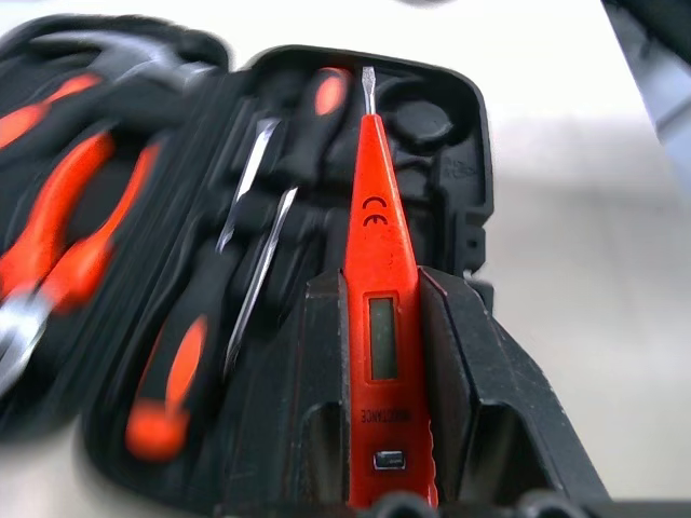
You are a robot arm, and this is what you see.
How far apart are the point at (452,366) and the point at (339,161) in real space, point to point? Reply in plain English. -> 16.3 cm or so.
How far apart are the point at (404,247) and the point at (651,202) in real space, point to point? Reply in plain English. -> 21.9 cm or so.
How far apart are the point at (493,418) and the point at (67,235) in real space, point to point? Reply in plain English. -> 18.4 cm or so.
